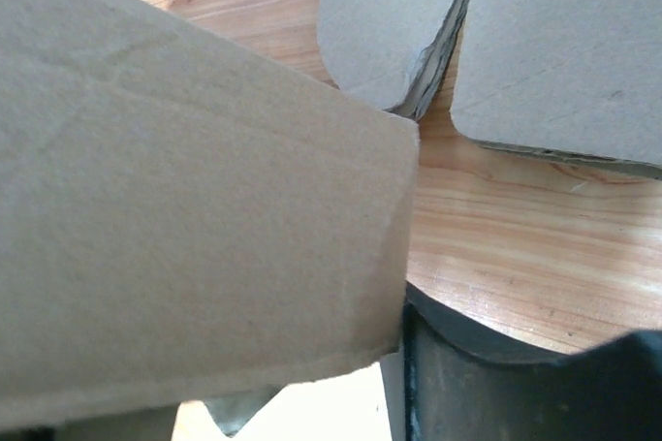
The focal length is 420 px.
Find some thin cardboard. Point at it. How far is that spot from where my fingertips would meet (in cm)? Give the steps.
Where the fingertips would meet: at (284, 270), depth ≈ 14.9 cm
Thin cardboard: at (386, 30), depth ≈ 14.9 cm
Forward = object depth − fingertip depth = 14.9 − 14.9 = 0.0 cm
Right of the fingertips ≈ 3.7 cm
Down from the fingertips ≈ -8.6 cm
Straight-line distance = √(forward² + right² + down²) = √(0.0² + 3.7² + (-8.6)²) = 9.4 cm
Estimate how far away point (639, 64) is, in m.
0.103
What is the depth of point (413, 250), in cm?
17.1
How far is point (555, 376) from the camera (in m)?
0.042
